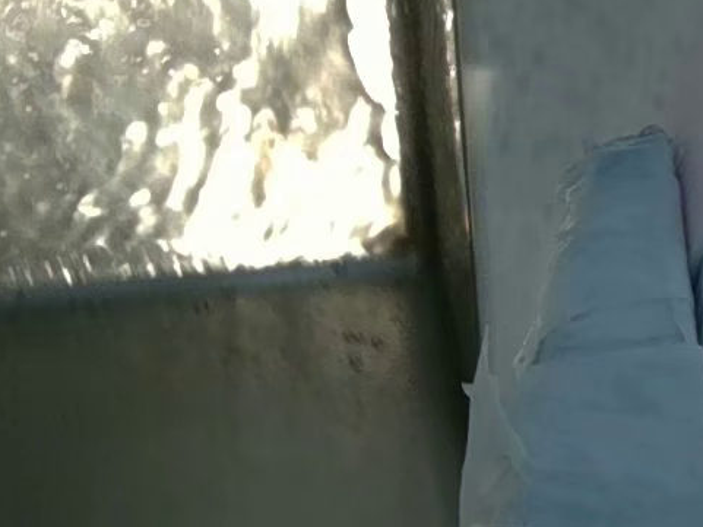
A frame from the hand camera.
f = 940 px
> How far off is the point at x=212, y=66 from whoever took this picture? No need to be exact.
17 inches
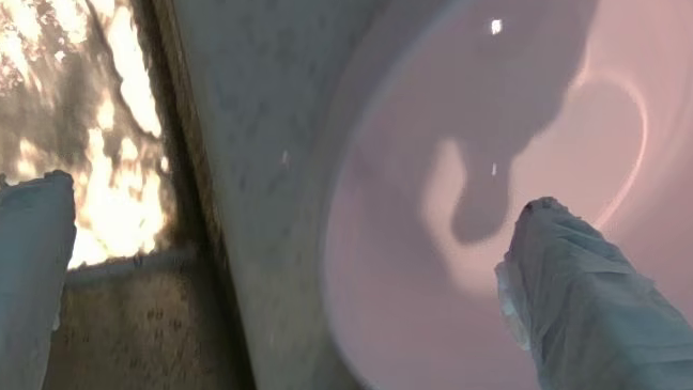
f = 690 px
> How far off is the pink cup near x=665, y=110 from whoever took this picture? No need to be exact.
8 inches
